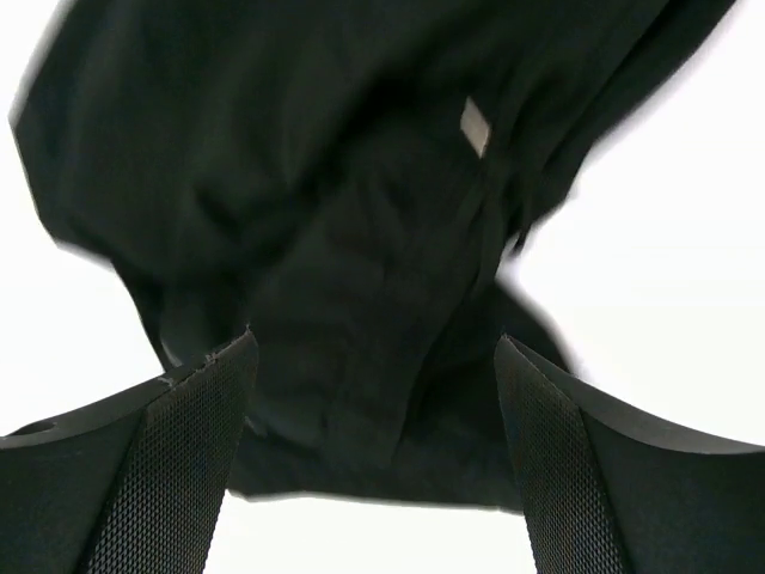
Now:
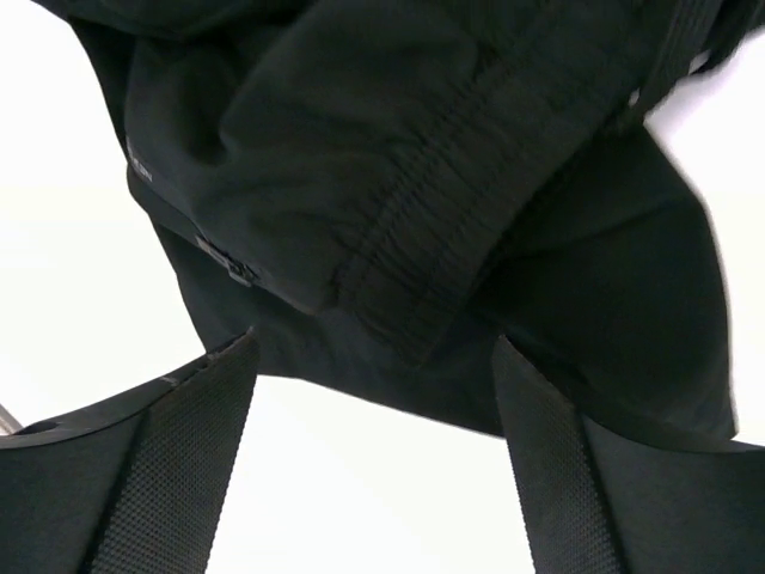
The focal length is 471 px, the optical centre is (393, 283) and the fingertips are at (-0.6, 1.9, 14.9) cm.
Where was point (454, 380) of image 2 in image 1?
[421, 470]
